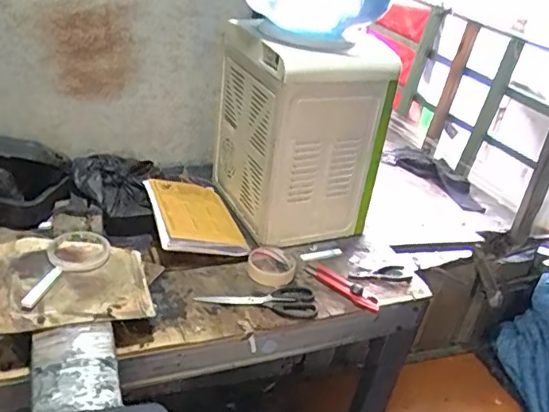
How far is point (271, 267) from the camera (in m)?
0.920
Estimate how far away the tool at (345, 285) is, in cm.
92.3
